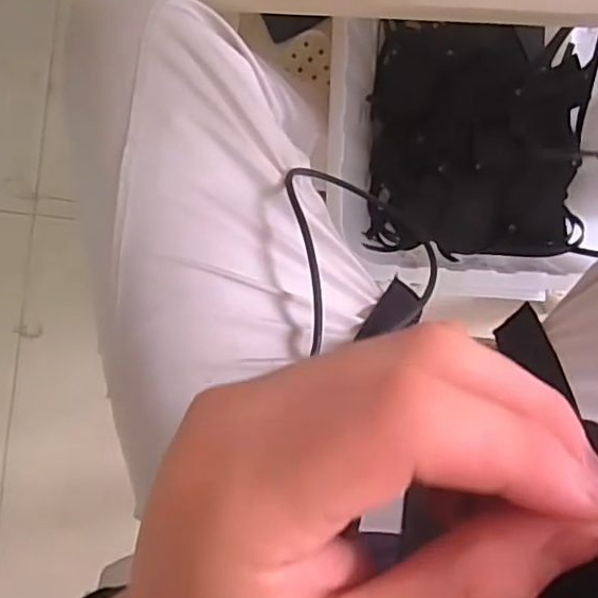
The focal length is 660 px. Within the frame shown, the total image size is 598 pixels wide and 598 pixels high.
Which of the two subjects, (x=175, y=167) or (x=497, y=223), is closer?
(x=175, y=167)

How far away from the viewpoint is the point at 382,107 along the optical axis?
84.0 centimetres

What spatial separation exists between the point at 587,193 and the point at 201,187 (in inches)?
21.05

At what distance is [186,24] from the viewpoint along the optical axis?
43.9 centimetres

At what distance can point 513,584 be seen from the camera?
5.23 inches

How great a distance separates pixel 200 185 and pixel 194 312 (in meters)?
0.08

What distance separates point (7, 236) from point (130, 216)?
69.8 centimetres

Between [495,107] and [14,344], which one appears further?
[14,344]

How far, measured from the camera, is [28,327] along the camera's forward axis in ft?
3.47

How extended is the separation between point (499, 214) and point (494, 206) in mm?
11

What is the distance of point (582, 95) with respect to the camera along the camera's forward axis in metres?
0.76

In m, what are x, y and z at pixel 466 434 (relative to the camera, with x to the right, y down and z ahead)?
(0.031, 0.024, 0.122)

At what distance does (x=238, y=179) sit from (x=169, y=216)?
52 mm

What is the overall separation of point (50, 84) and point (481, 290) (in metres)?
0.75

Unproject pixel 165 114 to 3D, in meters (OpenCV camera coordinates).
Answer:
(-0.085, -0.118, 0.414)

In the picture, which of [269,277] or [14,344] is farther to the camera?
[14,344]

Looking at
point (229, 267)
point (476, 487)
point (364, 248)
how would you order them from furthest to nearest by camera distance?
1. point (364, 248)
2. point (229, 267)
3. point (476, 487)

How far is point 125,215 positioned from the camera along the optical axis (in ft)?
1.35

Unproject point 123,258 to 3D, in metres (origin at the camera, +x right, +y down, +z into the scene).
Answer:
(-0.107, -0.026, 0.412)

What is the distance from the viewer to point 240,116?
435 mm

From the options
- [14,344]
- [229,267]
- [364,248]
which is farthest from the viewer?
[14,344]

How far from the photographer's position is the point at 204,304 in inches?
15.60

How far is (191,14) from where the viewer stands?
0.45 m
